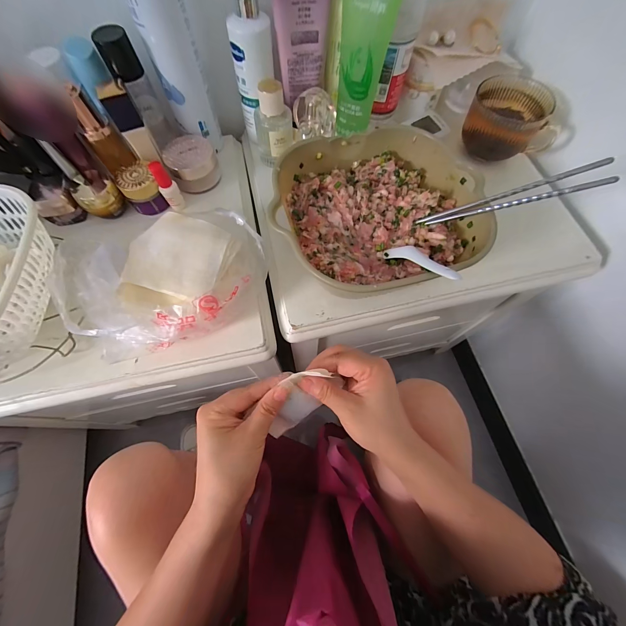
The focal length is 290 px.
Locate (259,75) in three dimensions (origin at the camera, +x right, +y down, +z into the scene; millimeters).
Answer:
(-72, -318, 383)

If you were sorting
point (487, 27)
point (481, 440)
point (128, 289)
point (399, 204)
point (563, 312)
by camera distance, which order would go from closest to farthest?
point (128, 289)
point (399, 204)
point (487, 27)
point (563, 312)
point (481, 440)

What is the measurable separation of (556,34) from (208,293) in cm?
63.0

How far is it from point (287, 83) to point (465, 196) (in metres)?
0.285

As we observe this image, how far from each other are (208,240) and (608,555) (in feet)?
2.844

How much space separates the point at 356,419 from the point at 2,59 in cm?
58.9

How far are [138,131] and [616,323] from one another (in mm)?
706

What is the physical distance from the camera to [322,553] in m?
0.312

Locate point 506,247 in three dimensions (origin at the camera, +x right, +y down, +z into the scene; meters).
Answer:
(0.256, -0.087, 0.379)

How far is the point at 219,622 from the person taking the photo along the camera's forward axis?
320 mm

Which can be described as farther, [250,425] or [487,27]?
[487,27]

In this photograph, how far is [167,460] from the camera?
0.311 m

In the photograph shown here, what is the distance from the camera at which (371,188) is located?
14.13 inches

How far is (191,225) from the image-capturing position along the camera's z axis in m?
0.324

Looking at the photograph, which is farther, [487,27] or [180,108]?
[487,27]

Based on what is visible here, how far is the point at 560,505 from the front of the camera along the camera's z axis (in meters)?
0.599

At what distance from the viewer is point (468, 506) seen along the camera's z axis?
0.251 m

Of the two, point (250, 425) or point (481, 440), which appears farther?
point (481, 440)

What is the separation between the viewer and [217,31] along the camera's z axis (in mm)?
403

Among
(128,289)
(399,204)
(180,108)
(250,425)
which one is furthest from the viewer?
(180,108)

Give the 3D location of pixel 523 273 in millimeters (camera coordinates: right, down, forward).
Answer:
(275, -52, 375)

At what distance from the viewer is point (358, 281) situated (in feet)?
1.015

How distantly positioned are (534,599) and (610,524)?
18.18 inches
